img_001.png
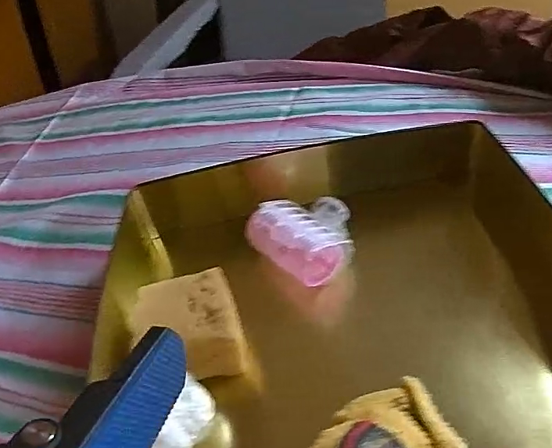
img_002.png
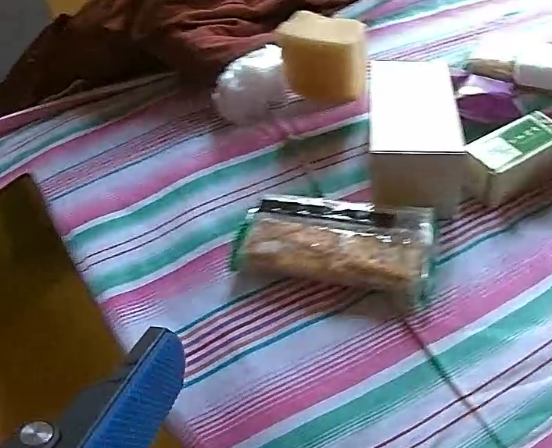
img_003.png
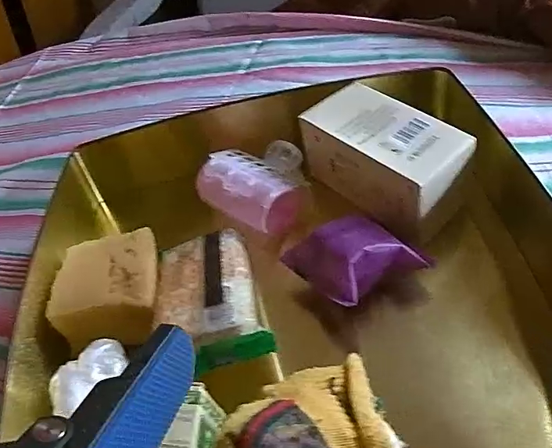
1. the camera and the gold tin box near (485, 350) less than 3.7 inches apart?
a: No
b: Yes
a: No
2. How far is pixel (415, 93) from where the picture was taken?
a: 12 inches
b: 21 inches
a: 12 inches
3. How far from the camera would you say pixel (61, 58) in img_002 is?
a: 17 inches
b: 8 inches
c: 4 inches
a: 17 inches
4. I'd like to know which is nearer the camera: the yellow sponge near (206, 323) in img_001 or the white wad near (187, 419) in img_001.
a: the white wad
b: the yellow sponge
a: the white wad
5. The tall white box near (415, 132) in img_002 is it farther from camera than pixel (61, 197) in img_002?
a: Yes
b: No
b: No
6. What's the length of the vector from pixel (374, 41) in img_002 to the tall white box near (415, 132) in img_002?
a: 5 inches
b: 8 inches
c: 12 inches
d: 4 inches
b: 8 inches
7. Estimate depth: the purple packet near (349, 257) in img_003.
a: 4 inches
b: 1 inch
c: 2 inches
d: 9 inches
d: 9 inches
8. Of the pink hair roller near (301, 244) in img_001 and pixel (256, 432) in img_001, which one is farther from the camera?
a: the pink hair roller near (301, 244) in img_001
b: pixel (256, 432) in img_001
a: the pink hair roller near (301, 244) in img_001
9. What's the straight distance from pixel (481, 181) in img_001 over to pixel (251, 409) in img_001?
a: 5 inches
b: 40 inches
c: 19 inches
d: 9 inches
d: 9 inches
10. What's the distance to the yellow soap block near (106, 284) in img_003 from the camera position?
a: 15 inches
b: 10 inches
b: 10 inches
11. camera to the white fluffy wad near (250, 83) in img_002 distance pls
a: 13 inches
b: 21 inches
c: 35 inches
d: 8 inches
a: 13 inches
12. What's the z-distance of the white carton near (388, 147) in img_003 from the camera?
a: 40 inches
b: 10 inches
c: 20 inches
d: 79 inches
b: 10 inches
